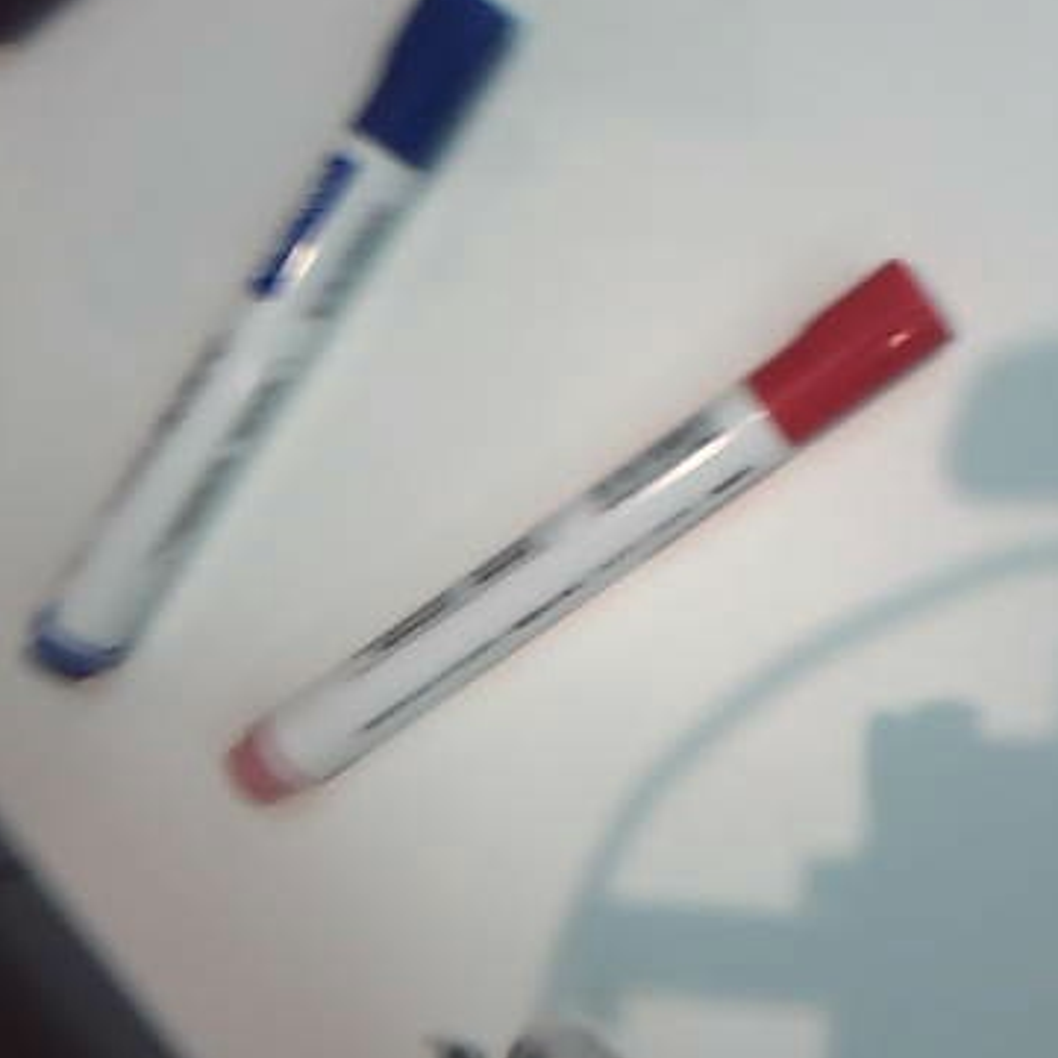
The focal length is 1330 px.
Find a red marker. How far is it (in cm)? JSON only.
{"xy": [592, 533], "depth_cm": 23.7}
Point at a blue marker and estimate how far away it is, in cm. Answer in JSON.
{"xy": [271, 318], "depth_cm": 24.4}
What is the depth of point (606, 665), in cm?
24.0
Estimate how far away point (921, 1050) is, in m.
0.23
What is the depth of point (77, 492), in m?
0.27
